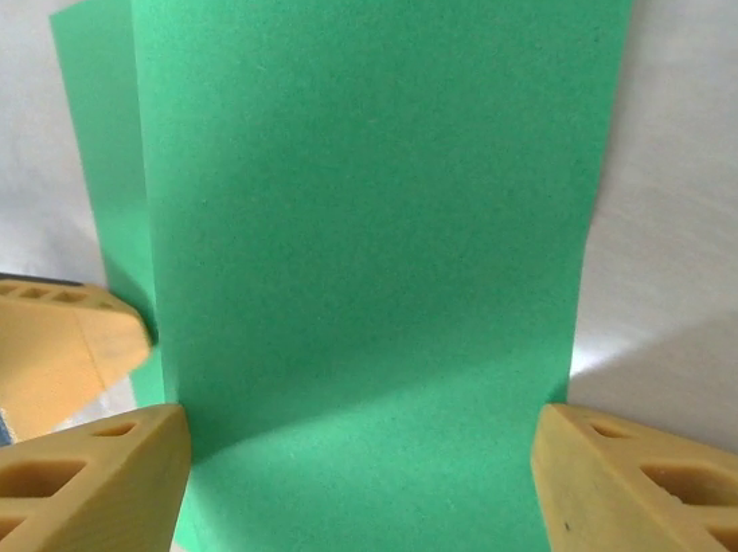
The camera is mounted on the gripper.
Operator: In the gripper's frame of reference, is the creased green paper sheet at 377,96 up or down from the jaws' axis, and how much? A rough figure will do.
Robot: Up by 0.05 m.
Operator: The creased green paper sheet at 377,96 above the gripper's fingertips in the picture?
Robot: Yes.
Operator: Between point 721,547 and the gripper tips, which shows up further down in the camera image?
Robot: Point 721,547.
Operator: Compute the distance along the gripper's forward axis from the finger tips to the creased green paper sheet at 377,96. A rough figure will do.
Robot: ~0.02 m.
